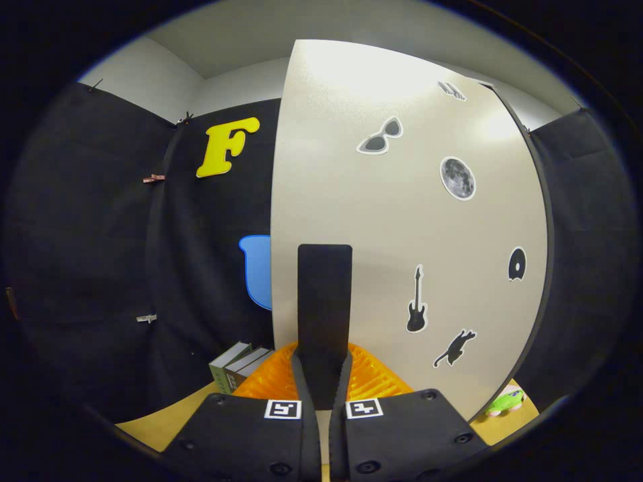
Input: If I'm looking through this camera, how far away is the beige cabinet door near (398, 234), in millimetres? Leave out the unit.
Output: 160
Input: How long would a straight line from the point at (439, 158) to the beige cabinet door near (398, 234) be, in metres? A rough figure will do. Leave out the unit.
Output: 0.09
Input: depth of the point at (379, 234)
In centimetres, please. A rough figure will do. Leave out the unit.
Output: 16
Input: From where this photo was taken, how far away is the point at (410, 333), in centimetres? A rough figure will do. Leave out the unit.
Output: 16
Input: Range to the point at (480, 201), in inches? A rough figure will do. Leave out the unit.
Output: 6
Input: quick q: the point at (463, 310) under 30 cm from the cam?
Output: yes
